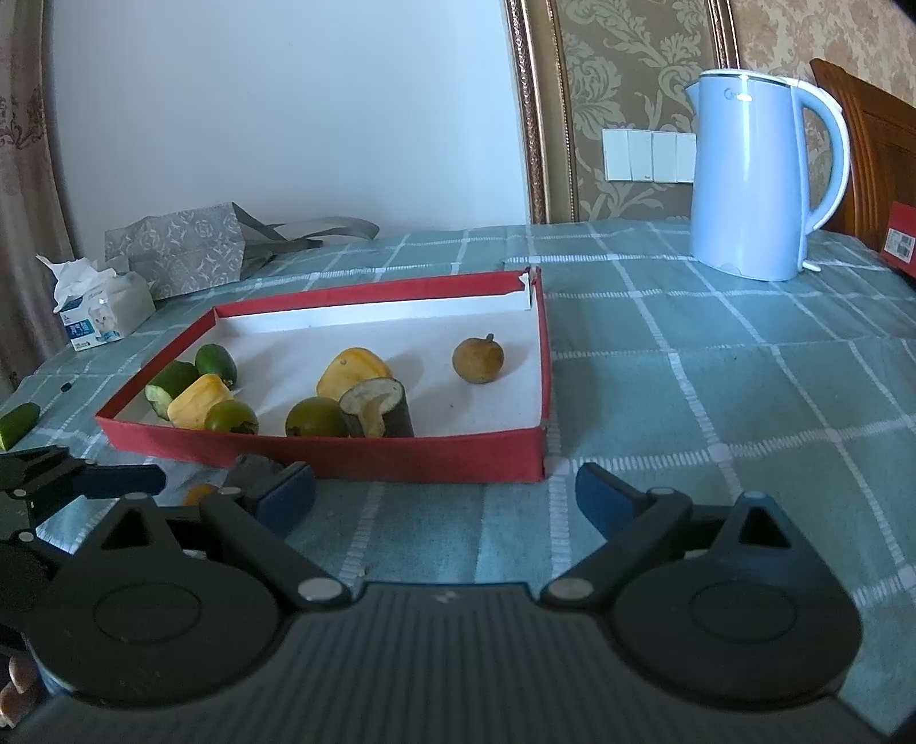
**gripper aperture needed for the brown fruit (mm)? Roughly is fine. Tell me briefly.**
Probably around 32 mm.

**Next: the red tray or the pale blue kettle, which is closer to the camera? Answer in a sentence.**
It's the red tray.

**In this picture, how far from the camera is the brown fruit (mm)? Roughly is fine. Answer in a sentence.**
That's 260 mm.

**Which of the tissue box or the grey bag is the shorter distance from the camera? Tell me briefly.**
The tissue box, it seems.

